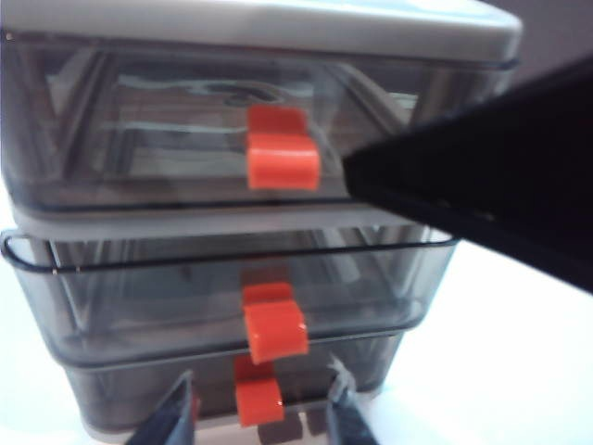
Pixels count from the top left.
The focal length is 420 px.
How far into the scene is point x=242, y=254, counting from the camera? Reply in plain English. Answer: The camera sees point x=242, y=254 at a depth of 12.0 cm.
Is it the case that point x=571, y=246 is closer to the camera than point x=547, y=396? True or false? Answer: True
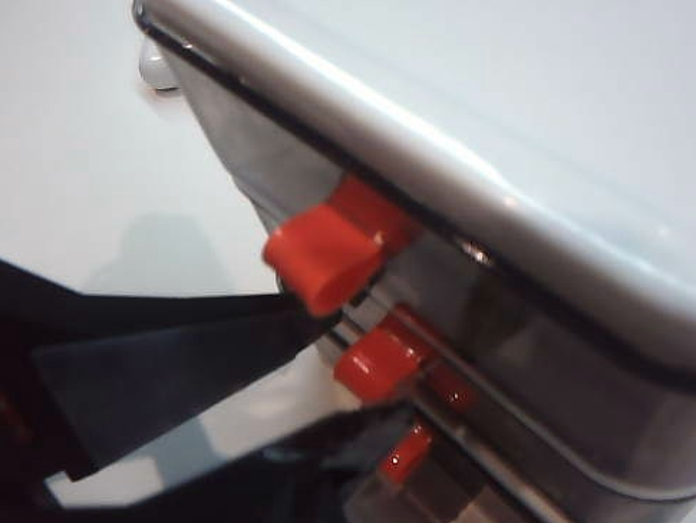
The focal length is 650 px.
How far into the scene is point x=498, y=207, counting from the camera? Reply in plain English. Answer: The camera sees point x=498, y=207 at a depth of 7.7 cm.
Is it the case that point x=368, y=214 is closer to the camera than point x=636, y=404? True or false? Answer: False
